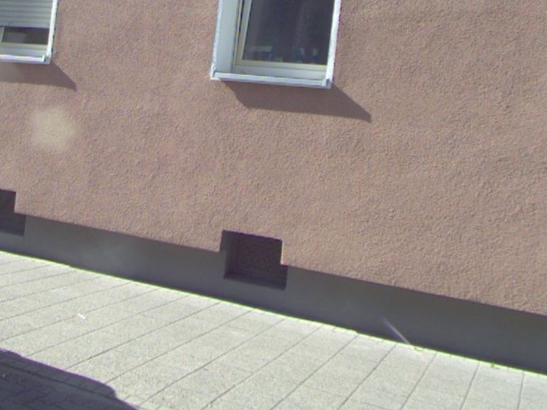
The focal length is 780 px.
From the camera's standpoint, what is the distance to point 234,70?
7.11 m

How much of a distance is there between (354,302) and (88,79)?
3104mm

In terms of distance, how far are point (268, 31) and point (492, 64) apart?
2.00 metres

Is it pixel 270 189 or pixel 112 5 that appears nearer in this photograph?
pixel 270 189

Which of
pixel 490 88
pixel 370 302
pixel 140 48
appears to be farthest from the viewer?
pixel 140 48

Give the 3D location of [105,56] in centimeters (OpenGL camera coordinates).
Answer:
(-159, 135, -717)

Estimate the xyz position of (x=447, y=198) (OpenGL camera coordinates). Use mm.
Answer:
(1284, 57, -6205)

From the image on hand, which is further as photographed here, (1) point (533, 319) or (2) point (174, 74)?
(2) point (174, 74)

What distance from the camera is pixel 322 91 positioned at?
21.3ft

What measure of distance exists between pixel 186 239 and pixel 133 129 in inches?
43.1

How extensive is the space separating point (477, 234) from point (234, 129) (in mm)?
2081

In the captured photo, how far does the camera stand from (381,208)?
6.36 m

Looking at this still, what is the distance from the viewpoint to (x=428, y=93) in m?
6.25

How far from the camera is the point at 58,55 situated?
731cm

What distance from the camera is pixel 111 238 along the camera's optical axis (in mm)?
7372

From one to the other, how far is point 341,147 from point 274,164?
22.7 inches

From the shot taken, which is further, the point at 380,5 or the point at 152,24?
the point at 152,24

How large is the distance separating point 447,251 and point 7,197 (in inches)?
176

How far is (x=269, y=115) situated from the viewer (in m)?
6.64

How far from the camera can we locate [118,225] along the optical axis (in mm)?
7131

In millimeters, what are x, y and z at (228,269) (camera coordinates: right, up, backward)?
(-424, -551, -7067)

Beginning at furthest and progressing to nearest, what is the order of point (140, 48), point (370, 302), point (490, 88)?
1. point (140, 48)
2. point (370, 302)
3. point (490, 88)

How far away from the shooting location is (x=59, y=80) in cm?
733
